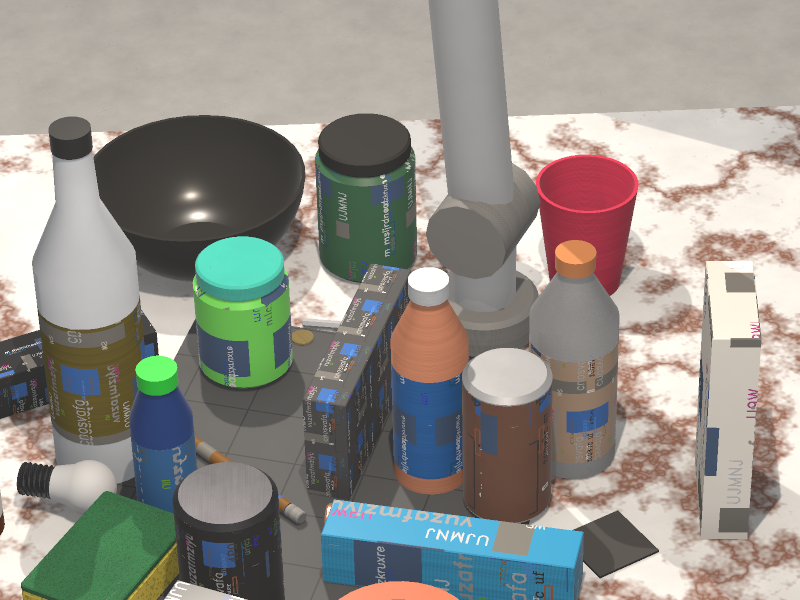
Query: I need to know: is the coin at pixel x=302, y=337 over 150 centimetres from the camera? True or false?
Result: True.
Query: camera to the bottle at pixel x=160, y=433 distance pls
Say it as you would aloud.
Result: Two hundred four centimetres.
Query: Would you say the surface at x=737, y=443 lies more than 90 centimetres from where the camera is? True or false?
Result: True.
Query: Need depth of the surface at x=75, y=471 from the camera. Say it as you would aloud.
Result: Two hundred ten centimetres.
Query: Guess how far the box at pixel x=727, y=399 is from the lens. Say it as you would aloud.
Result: Two hundred one centimetres.
